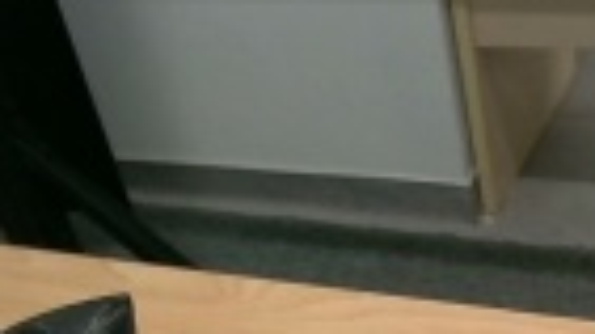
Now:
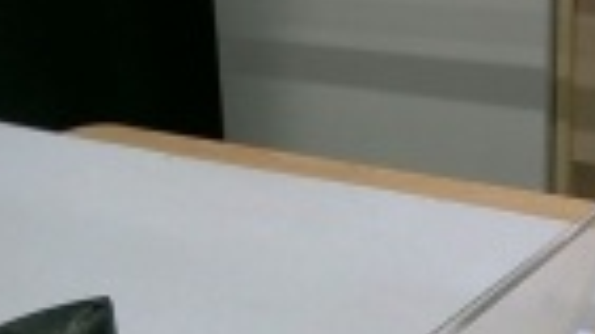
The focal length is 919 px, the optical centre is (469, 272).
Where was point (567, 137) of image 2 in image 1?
[466, 23]
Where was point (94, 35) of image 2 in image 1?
out of view
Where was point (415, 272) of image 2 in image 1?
out of view
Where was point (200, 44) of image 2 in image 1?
out of view
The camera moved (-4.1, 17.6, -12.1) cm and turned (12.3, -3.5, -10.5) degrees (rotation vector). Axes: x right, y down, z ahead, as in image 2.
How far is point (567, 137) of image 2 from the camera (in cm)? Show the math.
Same point in image 1: (466, 23)
Lens distortion: small
Corrected for the turn = (466, 23) rotated by (-12.3, 3.5, 10.5) degrees = (548, 233)
Parallax in y = 233 - 137 = 96 px
Pixels from centre = 233 - 272 = -39 px
Depth = (focal length · move down - pixels from centre · move ahead) / parallax = (919 · 17.6 - (-39) · (-12.1)) / 96 = (16174.4 - 471.9) / 96 = 15702.5 / 96 = 163.6 cm
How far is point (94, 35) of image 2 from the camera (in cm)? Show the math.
Same point in image 1: out of view, so can't triangulate
Depth by eye ≈ 159.5 cm
